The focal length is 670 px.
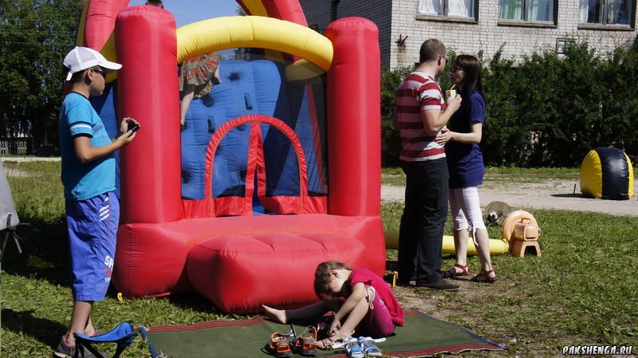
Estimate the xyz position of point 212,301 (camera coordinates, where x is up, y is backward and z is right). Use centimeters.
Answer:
(-85, -464, -74)

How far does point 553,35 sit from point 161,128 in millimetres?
18282

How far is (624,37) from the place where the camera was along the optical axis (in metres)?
21.3

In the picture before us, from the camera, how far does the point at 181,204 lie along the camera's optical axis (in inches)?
207

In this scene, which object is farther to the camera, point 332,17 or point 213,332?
point 332,17

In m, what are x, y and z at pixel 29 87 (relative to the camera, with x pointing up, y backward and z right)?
(5.65, -41.41, -17.80)

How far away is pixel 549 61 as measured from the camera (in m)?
19.3

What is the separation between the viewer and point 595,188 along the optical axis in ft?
39.4

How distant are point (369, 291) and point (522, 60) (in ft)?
57.6

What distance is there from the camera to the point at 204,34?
5.14 metres

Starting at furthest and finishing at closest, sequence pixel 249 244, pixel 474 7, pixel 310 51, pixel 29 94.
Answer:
pixel 29 94, pixel 474 7, pixel 310 51, pixel 249 244

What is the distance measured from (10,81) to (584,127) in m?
33.7

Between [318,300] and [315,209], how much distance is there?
3.99 feet

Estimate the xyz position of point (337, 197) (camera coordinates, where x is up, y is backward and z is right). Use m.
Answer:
(-0.15, -5.54, 0.15)

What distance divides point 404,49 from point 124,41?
50.8ft

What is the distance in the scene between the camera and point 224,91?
18.7 feet

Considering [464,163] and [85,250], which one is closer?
[85,250]

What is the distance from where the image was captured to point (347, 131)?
5480mm

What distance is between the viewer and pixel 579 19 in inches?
824

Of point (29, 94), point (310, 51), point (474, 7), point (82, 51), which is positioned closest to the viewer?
point (82, 51)

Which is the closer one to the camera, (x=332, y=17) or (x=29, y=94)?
(x=332, y=17)

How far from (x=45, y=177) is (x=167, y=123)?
11797 millimetres

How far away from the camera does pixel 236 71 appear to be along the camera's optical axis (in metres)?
5.81
